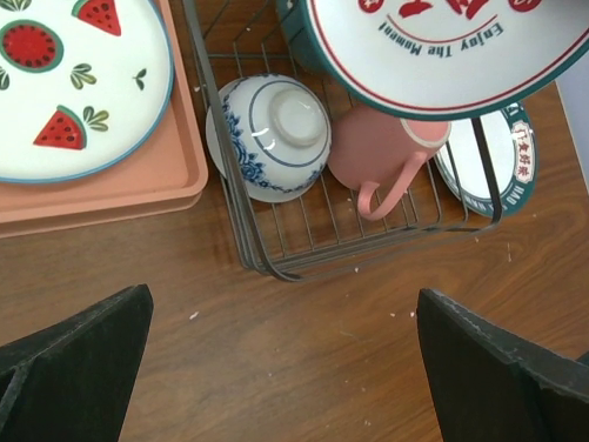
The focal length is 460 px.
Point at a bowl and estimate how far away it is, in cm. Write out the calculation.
Pixel: (278, 121)
Endpoints: (265, 74), (297, 196)
Span in the image = √((297 - 265)² + (196 - 74)²) = 126 px
Actual span ≈ 10.8 cm
Distance from the camera = focal length × actual span / span in the image = 460 × 10.8 / 126 = 39.4 cm
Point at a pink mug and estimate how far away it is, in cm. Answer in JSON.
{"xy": [379, 148], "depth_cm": 39.7}
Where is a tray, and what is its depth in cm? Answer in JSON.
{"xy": [162, 178], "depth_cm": 37.4}
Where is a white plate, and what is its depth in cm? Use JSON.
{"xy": [439, 27], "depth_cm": 27.9}
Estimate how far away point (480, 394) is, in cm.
9.5
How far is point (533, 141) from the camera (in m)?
0.63
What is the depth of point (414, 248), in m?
0.52
